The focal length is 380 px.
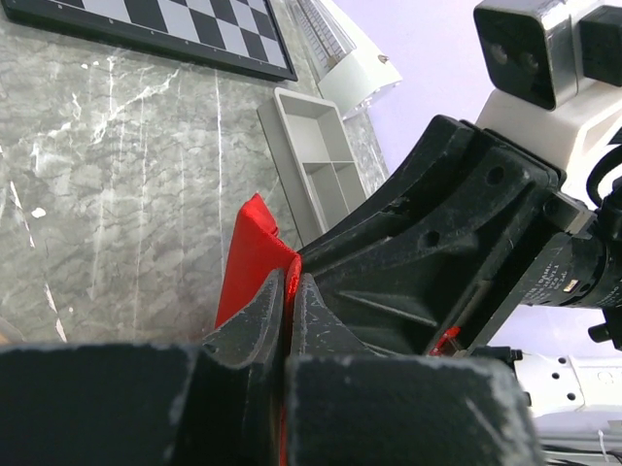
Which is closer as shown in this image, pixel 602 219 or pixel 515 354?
pixel 602 219

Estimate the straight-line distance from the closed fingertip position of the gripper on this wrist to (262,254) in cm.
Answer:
2.3

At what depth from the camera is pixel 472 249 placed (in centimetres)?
15.2

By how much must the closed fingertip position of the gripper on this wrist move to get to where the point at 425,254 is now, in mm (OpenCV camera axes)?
(51, -10, 0)

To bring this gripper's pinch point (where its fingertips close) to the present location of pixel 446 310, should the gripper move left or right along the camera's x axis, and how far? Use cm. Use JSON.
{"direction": "right", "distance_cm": 6.5}

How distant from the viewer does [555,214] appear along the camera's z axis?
0.454ft

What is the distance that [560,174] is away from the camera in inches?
5.59

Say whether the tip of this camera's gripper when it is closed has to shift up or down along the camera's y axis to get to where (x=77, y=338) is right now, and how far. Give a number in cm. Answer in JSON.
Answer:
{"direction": "down", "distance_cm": 4.3}

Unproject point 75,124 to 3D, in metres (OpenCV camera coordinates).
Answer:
(-0.160, -0.076, 0.258)

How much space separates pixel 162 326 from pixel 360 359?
263 mm

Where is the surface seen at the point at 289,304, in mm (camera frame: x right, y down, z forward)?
(-6, 20, 112)

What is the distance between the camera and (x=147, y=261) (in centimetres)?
27.2

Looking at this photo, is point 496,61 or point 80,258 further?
point 80,258

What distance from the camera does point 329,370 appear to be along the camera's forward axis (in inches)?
1.31

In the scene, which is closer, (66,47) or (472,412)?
(472,412)

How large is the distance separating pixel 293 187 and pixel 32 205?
24.7 centimetres

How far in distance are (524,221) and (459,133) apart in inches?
1.81

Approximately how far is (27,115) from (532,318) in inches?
29.63

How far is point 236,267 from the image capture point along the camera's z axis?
6.98 inches

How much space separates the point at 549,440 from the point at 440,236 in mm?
730

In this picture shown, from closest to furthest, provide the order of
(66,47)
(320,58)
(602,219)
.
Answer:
1. (602,219)
2. (66,47)
3. (320,58)

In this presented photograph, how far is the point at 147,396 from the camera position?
3.2cm

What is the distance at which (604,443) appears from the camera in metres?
0.619

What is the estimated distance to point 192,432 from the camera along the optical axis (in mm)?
38

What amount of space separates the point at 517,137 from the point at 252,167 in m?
0.281

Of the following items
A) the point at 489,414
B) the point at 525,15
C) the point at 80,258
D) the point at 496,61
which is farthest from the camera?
the point at 80,258

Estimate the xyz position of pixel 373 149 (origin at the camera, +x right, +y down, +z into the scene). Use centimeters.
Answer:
(11.5, -15.6, 68.6)
